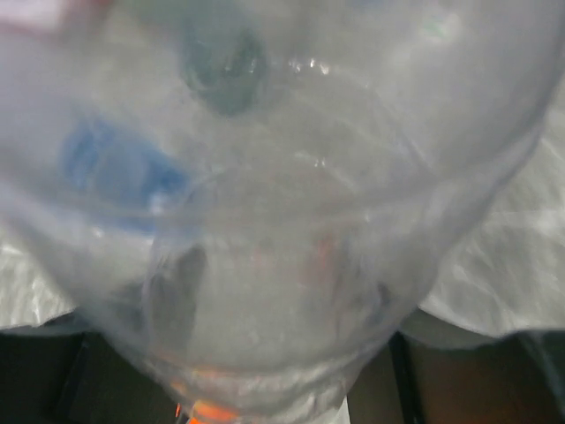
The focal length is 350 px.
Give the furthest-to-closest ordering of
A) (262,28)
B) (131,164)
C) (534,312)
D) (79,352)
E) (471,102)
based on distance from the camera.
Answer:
1. (262,28)
2. (131,164)
3. (471,102)
4. (534,312)
5. (79,352)

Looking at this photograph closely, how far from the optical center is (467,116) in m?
0.254

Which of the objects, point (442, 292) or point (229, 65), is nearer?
point (442, 292)

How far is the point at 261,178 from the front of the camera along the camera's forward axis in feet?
0.896

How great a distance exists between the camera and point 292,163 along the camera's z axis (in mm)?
271

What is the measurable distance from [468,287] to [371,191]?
9.3 centimetres

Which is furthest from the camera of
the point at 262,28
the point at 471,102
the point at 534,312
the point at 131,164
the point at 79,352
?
the point at 262,28

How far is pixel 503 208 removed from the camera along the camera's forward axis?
0.239 m

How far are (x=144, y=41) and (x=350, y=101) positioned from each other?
8.25 inches

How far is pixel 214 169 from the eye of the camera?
0.283 metres

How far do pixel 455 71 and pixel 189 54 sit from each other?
9.06 inches

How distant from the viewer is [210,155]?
28.9 cm

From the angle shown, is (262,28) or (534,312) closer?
(534,312)

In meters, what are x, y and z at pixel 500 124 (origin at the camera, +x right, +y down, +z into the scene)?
(0.162, -0.066, 0.252)

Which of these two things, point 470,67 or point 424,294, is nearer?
point 424,294

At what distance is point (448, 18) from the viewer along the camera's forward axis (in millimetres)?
282

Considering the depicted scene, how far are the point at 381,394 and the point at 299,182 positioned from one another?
193 millimetres

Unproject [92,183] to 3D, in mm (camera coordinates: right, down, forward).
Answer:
(-157, -26, 285)

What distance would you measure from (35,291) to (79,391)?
0.344 m

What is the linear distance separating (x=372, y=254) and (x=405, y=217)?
3.5 centimetres

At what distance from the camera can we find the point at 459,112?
25.6 centimetres

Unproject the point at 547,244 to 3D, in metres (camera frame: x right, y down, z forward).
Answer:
(0.177, 0.020, 0.227)

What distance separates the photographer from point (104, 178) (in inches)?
11.23
